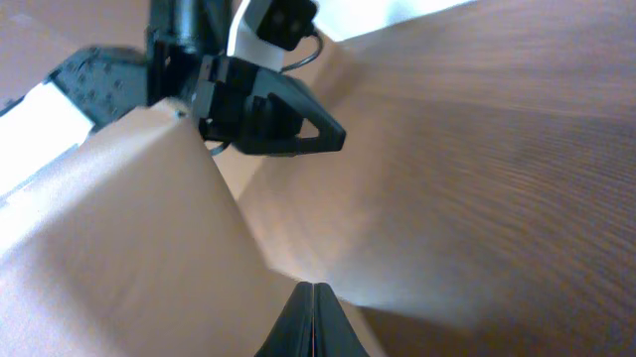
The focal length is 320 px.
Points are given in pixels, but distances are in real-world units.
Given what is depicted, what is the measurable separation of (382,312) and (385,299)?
0.01 m

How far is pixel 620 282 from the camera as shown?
0.522ft

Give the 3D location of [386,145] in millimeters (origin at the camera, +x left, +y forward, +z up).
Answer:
(-90, 409, 41)

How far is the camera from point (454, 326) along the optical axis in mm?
217

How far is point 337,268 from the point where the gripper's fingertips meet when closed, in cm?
27.8

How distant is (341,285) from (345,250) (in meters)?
0.04

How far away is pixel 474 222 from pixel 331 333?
0.22 meters

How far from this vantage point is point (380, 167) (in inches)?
15.54

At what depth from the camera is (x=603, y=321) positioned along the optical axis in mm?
157

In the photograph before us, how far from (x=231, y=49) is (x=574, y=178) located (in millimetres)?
247

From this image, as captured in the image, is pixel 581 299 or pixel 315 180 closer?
pixel 581 299

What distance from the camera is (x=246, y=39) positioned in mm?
237

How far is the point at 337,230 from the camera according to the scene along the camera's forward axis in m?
0.40

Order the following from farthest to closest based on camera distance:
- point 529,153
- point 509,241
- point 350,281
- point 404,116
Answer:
1. point 404,116
2. point 350,281
3. point 529,153
4. point 509,241

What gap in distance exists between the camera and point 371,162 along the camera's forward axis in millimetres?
420

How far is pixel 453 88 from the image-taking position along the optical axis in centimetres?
35.1

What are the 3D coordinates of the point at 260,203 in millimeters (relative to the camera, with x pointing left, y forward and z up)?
(123, 731, -60)

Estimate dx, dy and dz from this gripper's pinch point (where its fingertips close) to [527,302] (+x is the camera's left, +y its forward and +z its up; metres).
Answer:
(-0.125, 0.093, -0.039)

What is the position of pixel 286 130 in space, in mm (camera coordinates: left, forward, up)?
(22, 249, 36)

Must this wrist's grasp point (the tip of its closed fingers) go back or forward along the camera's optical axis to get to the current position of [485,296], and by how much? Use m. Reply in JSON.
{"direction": "forward", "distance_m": 0.116}

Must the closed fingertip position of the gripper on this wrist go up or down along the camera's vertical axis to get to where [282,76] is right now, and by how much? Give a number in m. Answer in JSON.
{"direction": "up", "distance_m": 0.108}

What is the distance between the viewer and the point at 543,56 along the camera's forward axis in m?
0.27

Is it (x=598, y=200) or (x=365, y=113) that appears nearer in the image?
(x=598, y=200)

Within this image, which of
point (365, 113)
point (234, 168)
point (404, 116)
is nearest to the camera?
point (404, 116)

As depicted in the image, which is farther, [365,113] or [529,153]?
[365,113]

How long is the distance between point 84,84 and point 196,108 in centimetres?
13.3

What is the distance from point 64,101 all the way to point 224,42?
15.4cm
